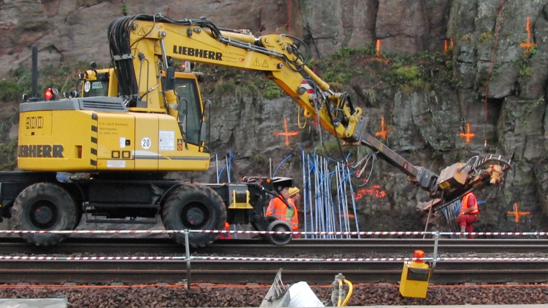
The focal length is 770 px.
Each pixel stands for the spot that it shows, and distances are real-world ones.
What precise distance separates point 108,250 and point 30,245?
4.26 ft

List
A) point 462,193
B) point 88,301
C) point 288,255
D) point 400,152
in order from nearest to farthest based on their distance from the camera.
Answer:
1. point 88,301
2. point 288,255
3. point 462,193
4. point 400,152

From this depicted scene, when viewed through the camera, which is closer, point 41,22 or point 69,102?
point 69,102

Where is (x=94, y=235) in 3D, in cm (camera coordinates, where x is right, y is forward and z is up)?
(-323, 1389, -147)

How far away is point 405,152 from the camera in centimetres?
1908

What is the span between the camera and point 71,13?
22560 millimetres

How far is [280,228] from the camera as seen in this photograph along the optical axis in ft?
43.3

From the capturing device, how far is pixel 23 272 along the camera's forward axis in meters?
10.3

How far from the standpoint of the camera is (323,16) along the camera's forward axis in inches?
839

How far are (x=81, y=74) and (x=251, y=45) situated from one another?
124 inches

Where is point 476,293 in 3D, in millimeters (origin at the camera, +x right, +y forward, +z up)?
(2510, 9403, -1722)

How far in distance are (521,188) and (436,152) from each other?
2.21 meters

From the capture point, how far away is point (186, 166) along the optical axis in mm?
13023

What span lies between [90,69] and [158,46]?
2421mm

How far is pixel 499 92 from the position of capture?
61.8ft

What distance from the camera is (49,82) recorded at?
21.7 meters

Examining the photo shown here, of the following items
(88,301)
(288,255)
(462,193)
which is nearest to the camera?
(88,301)

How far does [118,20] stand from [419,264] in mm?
7021

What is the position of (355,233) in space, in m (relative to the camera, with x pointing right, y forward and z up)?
(1.23, 11.52, -1.20)

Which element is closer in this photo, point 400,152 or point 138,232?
point 138,232

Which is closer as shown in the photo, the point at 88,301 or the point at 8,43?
the point at 88,301

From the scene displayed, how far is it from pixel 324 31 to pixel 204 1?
3.92 metres

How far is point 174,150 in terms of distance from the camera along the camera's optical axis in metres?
12.9
